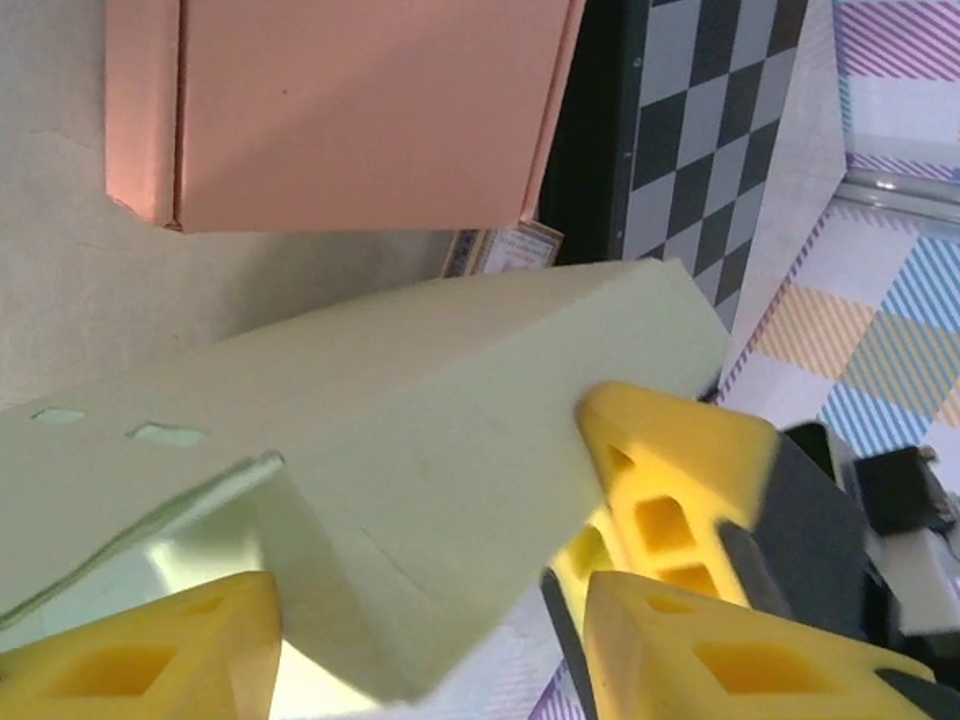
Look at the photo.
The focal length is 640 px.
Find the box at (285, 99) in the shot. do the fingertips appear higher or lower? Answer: Lower
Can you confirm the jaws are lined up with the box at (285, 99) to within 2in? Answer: No
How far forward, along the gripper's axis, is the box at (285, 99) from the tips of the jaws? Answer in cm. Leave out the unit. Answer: 11.7
